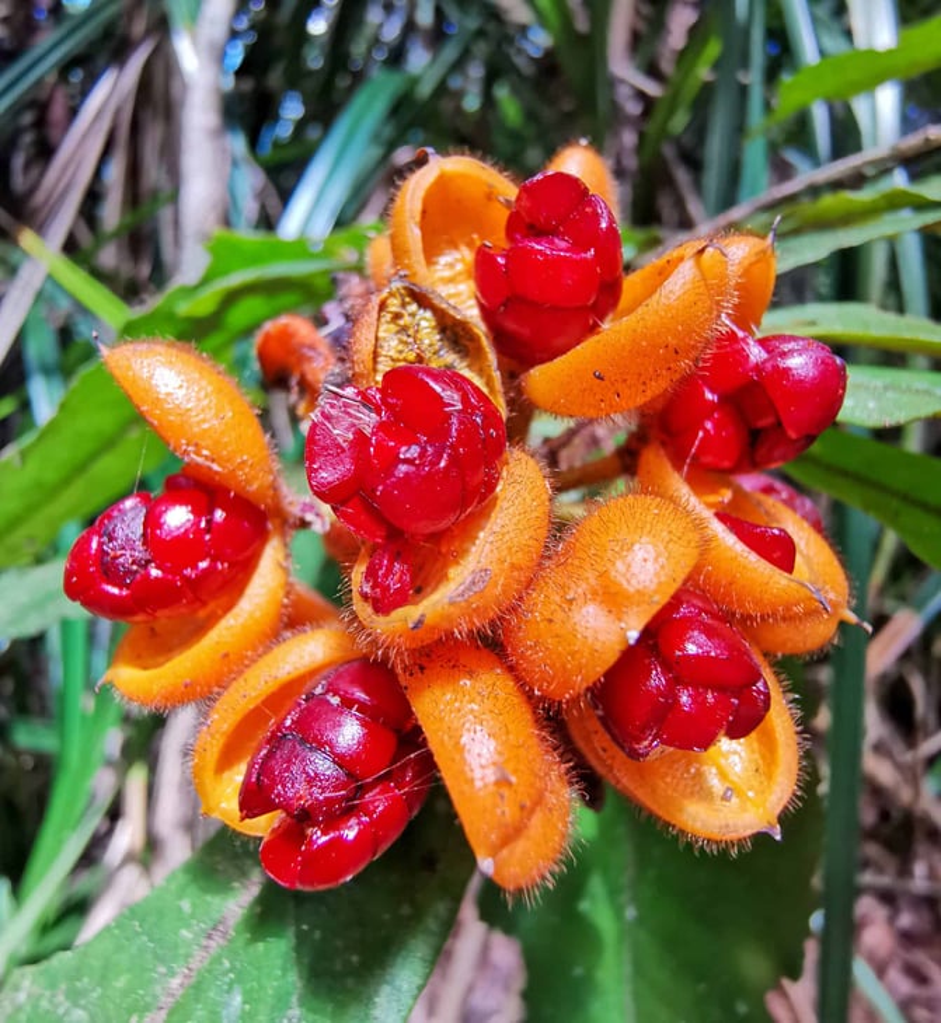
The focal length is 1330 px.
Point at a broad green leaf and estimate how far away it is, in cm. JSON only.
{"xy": [665, 924], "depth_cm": 13.7}
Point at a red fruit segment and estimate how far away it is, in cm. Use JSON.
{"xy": [337, 777], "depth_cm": 10.2}
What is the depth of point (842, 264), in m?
0.160
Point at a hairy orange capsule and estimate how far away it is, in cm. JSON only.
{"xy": [492, 760], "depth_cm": 9.5}
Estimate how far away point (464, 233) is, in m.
0.124
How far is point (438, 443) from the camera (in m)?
0.097
